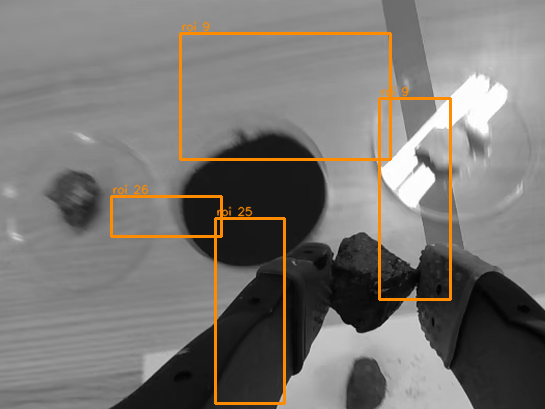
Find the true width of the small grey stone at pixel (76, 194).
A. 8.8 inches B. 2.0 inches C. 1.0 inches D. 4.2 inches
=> C
